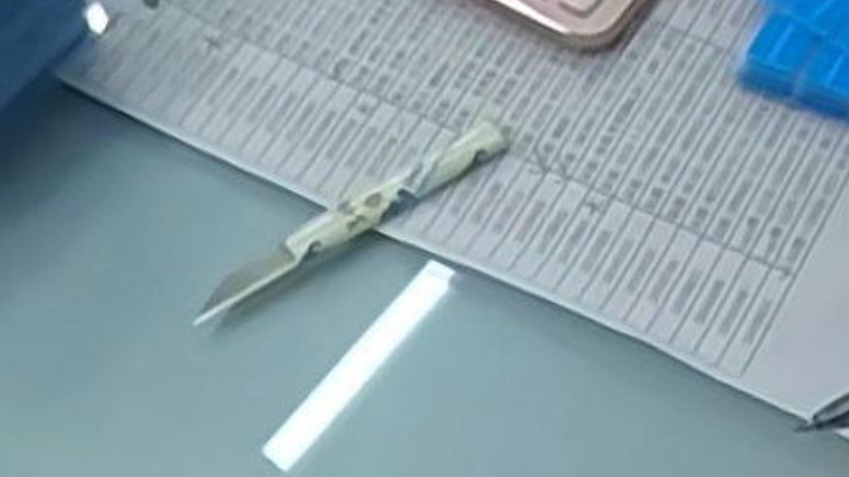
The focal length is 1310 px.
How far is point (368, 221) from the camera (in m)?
0.399
